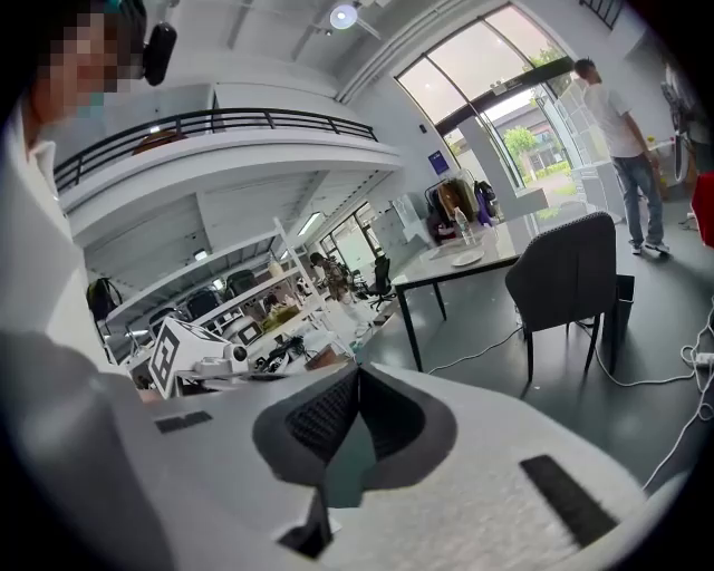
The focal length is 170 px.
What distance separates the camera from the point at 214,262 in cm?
134.4

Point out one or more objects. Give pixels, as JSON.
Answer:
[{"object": "railed mezzanine", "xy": [222, 145]}]

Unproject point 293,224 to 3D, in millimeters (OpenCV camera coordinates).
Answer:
(-1715, -1452, 4184)

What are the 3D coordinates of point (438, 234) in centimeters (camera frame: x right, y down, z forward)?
(169.3, -94.1, 328.6)

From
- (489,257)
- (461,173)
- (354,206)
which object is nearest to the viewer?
(489,257)

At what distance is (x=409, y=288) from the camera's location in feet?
3.044

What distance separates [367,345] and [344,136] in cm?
321.6

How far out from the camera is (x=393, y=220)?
387.3 centimetres

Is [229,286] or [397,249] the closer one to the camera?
[229,286]

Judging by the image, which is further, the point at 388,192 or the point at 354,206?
the point at 354,206

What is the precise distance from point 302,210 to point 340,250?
2.858 meters

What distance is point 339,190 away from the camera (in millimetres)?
3939

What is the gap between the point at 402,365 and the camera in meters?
1.373

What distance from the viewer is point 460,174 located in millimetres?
2642

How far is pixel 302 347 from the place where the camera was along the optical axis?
161.7 cm

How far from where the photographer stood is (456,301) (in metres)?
1.743

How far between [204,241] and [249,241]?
1.972m

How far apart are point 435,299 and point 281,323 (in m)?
1.853
